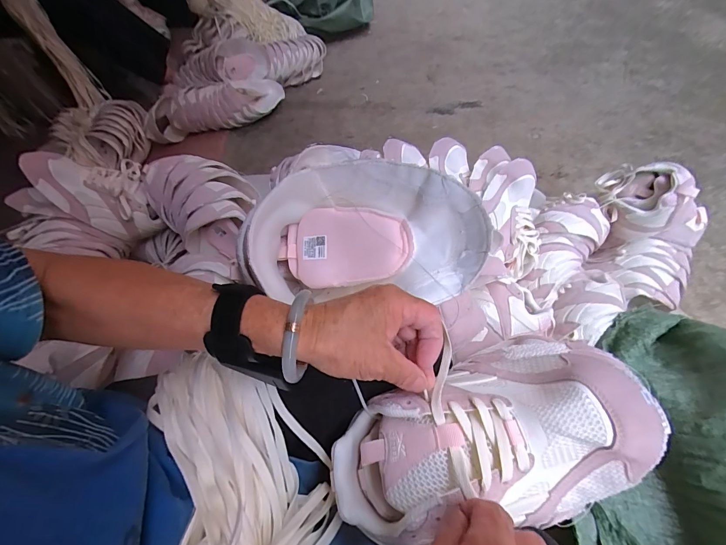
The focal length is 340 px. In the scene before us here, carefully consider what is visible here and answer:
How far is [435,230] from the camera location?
0.325 metres

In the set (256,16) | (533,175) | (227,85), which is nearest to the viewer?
(533,175)

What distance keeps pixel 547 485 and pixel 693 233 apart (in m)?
0.748

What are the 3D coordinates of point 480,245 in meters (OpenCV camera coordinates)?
(0.104, -0.024, 0.299)

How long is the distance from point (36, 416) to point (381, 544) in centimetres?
26.4

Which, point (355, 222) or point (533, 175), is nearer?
point (355, 222)

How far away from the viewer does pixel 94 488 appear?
213mm

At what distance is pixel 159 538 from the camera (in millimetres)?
238

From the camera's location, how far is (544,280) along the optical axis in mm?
685

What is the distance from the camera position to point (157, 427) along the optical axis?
0.306m

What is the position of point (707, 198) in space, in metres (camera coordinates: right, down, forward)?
(0.981, -0.210, 0.965)

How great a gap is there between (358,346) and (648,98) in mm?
1628

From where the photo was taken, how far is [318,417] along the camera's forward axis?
1.036 feet

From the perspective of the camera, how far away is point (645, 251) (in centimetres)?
70.6

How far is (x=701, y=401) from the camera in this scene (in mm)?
486

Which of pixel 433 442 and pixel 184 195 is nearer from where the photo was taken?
pixel 433 442

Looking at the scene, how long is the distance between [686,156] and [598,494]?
4.281ft

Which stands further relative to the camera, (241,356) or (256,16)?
(256,16)

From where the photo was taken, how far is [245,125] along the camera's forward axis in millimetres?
1318

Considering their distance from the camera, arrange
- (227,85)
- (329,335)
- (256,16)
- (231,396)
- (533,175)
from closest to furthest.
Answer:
(329,335) → (231,396) → (533,175) → (227,85) → (256,16)

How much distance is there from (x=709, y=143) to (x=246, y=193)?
145.3 cm

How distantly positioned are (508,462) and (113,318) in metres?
0.294

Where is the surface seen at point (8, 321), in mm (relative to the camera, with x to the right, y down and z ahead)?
(-219, 30, 210)
